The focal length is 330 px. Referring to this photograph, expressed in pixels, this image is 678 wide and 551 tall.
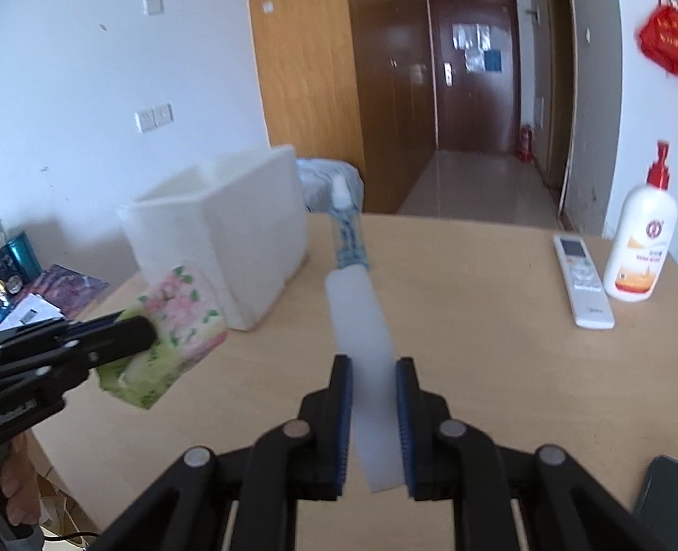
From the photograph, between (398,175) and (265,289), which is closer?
(265,289)

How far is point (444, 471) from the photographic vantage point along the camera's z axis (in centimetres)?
6.6

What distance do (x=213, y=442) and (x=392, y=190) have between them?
2.150 meters

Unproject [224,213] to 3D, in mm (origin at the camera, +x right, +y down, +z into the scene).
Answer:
(-109, -58, 295)

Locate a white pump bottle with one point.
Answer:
[639,249]

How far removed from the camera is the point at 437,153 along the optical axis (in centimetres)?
363.1

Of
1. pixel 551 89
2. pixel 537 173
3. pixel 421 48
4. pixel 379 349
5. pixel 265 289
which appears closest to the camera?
pixel 379 349

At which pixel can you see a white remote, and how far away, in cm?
(584, 287), 29.6 cm

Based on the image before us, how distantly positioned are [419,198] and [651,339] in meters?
2.400

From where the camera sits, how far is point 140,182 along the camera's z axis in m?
1.104

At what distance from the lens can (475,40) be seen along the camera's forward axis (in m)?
2.786

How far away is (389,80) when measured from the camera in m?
1.877

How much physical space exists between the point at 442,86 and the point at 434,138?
0.673 meters

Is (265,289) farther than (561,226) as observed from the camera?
No

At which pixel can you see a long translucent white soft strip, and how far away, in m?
(362, 335), 0.138 m

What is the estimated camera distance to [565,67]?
1.781 metres

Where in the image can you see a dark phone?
(673, 507)

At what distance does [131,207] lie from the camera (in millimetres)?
317

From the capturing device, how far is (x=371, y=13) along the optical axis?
1.451 metres

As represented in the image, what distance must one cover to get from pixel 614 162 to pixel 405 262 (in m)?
1.371

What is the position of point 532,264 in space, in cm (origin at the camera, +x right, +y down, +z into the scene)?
(25.4, -1.5, 38.0)
